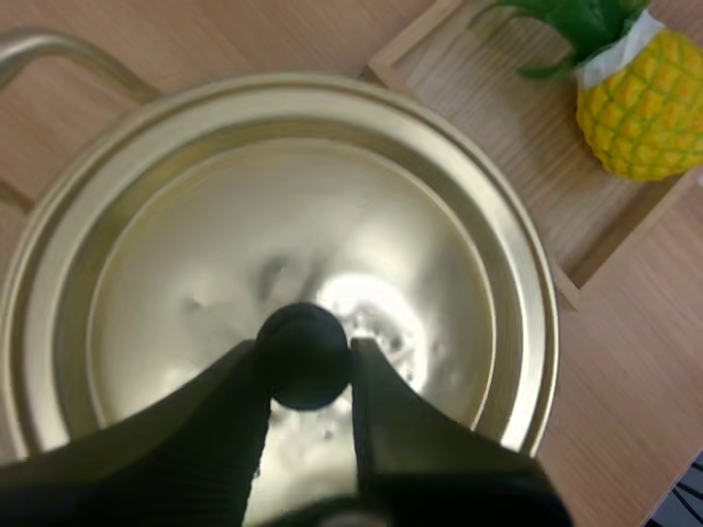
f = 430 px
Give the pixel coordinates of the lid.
(331,220)
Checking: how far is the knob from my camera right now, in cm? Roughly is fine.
12 cm
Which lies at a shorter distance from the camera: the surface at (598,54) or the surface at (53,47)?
the surface at (53,47)
